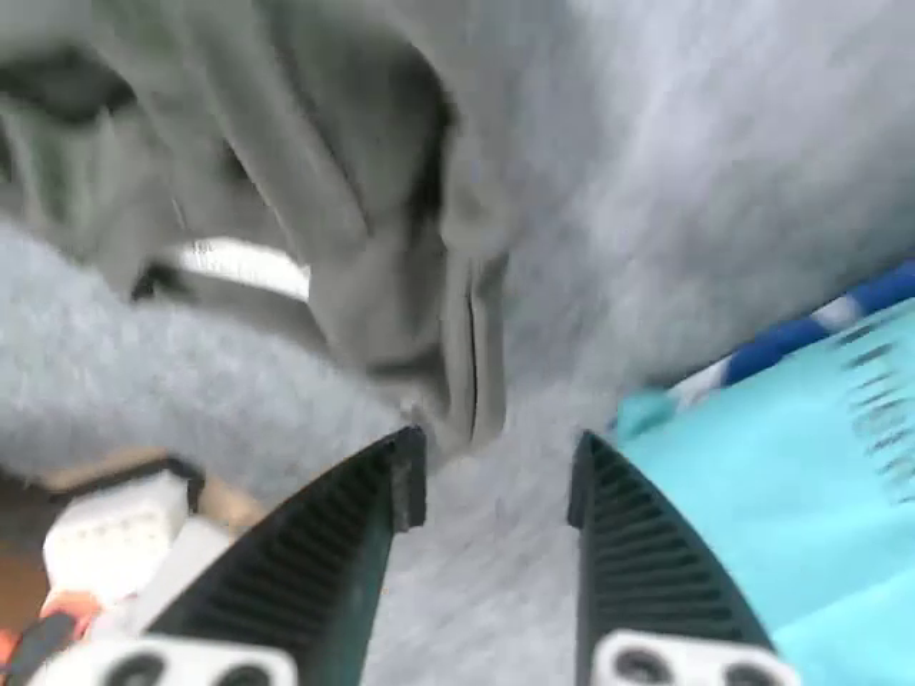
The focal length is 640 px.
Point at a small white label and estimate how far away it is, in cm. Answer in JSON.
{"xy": [265, 267], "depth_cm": 19.9}
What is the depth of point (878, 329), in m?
0.154
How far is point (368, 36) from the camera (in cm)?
16.1
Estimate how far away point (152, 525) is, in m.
0.238
